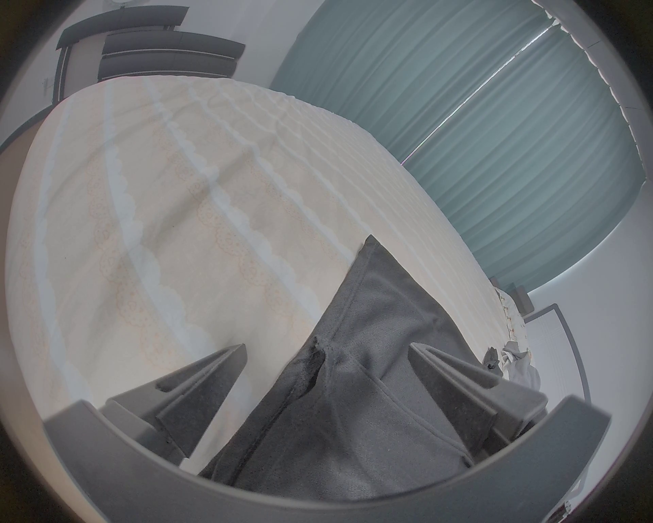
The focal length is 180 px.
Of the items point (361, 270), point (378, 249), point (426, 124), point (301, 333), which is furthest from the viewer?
point (426, 124)

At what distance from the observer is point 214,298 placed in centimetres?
9.9

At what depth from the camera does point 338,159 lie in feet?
1.13

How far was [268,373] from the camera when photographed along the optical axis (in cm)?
9.5

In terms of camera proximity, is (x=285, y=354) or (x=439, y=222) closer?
(x=285, y=354)

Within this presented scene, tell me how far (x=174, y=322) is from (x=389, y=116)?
1.64 metres

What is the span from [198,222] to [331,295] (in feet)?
0.40

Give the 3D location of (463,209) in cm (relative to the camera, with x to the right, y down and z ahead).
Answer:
(107.9, -41.2, 113.9)

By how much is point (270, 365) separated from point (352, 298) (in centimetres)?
9.0

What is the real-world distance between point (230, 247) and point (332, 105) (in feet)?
5.78

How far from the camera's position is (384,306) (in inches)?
6.84

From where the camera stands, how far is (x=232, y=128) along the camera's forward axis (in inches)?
7.71

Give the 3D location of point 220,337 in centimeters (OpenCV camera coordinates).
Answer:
(-6.1, 4.4, 9.0)

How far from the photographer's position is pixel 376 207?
0.31 metres

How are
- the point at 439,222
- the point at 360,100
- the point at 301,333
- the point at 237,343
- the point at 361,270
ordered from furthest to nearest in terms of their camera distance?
the point at 360,100
the point at 439,222
the point at 361,270
the point at 301,333
the point at 237,343

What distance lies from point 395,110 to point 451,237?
1.09 meters

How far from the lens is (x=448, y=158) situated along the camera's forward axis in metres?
1.03

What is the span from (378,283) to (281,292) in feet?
0.35

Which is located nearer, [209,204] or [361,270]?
[209,204]

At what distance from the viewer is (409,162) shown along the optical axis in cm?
119.0

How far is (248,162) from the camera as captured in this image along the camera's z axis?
0.577 feet

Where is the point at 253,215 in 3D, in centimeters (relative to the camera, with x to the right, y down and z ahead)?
(-6.3, -4.0, 14.6)

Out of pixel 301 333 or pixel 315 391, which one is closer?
pixel 315 391
